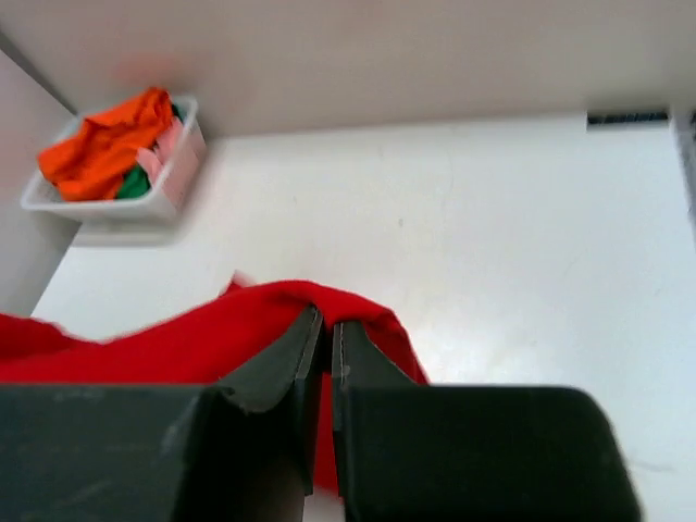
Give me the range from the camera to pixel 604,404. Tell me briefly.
Roughly 478 mm.
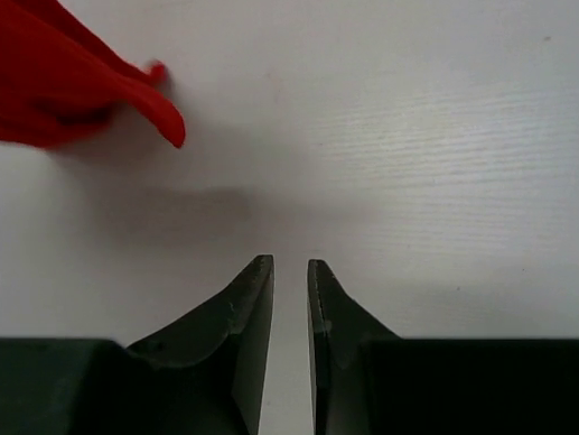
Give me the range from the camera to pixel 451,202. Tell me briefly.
Roughly 289 mm.
